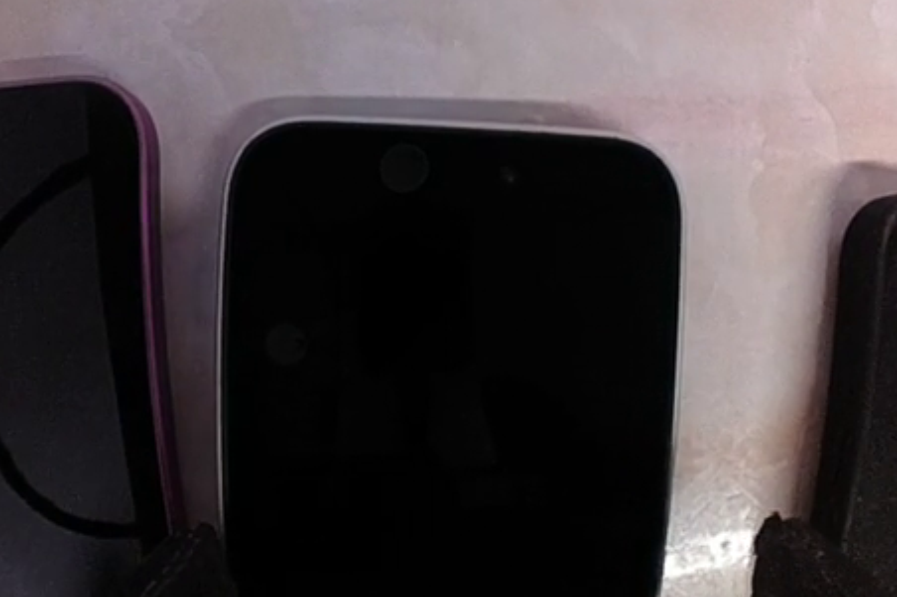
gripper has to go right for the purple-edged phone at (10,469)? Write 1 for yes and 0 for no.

0

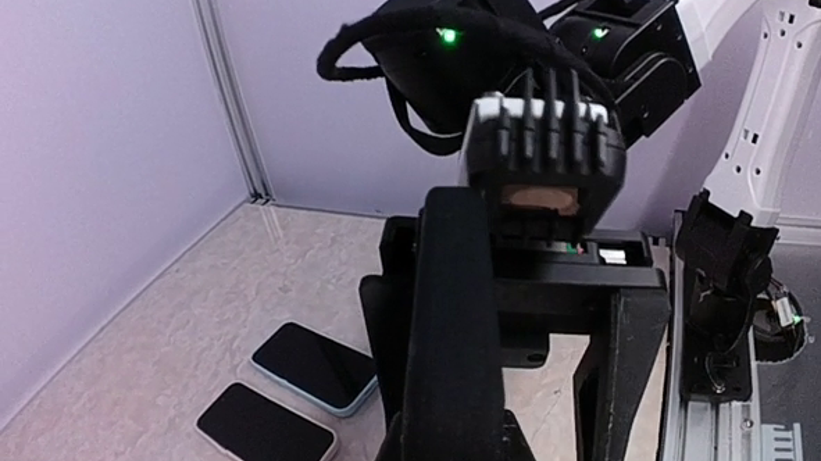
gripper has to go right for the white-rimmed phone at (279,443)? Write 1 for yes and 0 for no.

0

